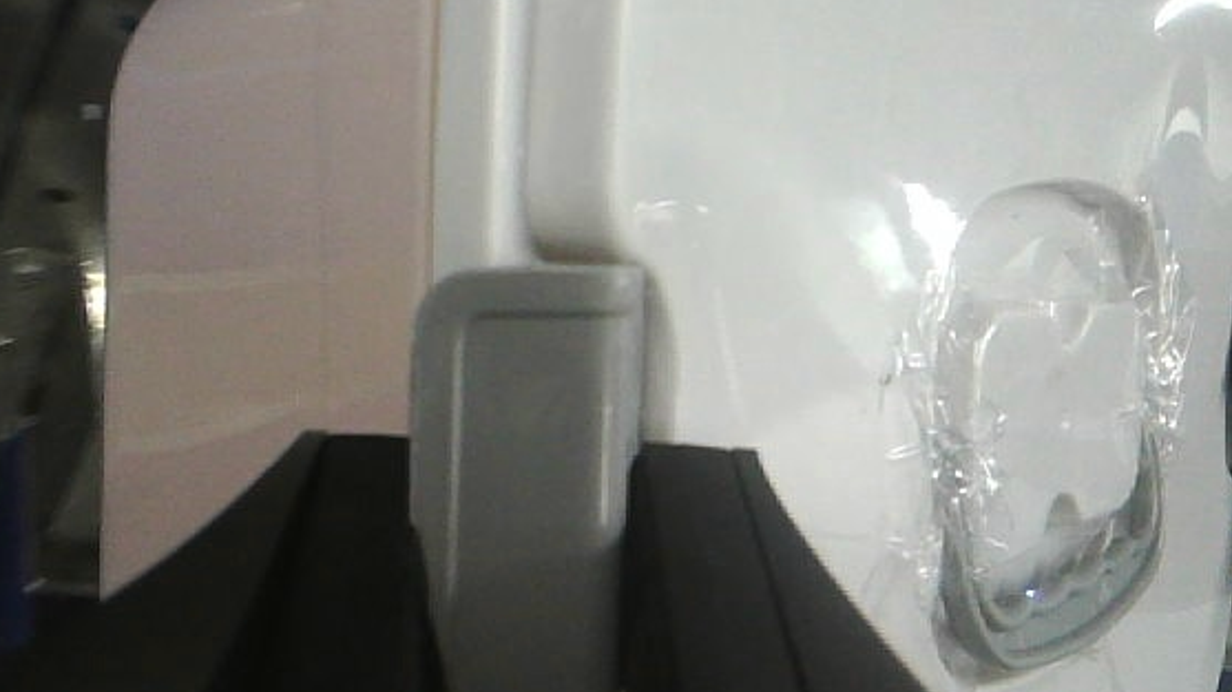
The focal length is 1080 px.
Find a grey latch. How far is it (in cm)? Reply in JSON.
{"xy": [527, 357], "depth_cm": 9.9}
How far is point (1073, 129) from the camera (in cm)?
22.1
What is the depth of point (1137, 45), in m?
0.232
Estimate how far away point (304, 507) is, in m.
0.099
